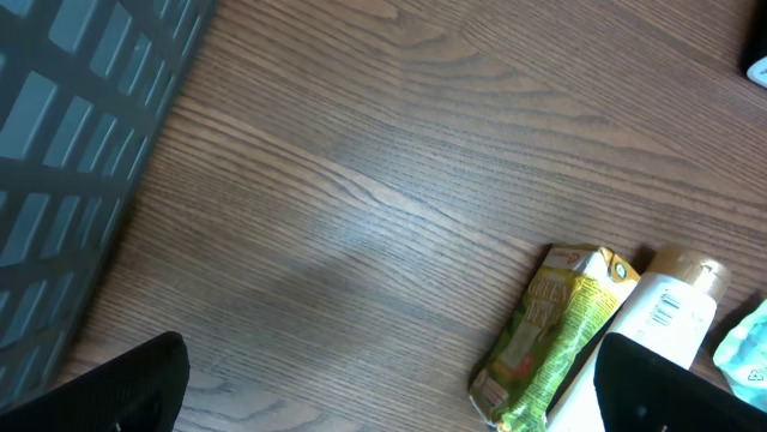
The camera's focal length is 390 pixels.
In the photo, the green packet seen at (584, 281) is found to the right of the gripper.
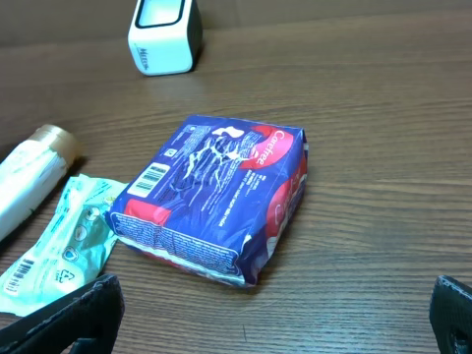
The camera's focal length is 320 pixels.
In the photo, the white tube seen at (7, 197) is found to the left of the gripper.
